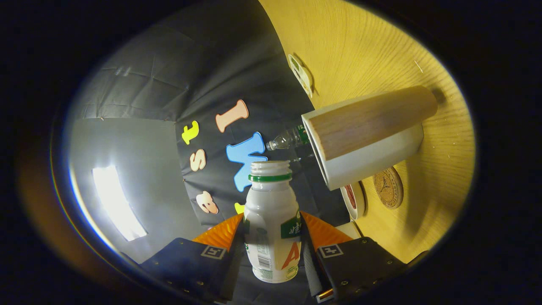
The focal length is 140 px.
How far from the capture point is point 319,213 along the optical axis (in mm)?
709

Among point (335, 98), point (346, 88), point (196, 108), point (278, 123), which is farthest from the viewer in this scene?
point (196, 108)

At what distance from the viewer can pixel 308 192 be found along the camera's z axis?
0.74 metres

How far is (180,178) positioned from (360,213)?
156.4 cm

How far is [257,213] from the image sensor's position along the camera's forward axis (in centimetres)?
10.0

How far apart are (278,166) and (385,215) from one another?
0.25 metres

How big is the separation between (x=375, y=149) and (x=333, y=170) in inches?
1.35

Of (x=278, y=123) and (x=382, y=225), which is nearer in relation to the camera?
(x=382, y=225)

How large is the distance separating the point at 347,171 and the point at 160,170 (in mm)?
1685

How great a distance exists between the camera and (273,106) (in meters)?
0.81

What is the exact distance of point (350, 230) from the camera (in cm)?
39.6

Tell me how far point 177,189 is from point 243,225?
1529 mm

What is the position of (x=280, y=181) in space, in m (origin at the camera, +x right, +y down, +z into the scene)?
(0.004, 0.021, 0.107)

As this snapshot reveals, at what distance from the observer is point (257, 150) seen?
856mm

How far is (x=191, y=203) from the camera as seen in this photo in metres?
1.14

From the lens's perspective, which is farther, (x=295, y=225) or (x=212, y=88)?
(x=212, y=88)

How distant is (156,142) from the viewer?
1148 millimetres

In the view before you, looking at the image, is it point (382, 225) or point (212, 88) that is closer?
point (382, 225)

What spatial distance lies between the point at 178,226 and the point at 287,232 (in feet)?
5.46

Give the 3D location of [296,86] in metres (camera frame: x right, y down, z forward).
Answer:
(0.133, -0.507, 0.746)

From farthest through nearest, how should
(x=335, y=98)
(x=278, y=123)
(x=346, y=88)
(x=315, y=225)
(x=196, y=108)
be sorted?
1. (x=196, y=108)
2. (x=278, y=123)
3. (x=335, y=98)
4. (x=346, y=88)
5. (x=315, y=225)

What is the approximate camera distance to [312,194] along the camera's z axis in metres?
0.73

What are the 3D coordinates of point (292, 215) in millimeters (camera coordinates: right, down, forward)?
(14, 54, 104)
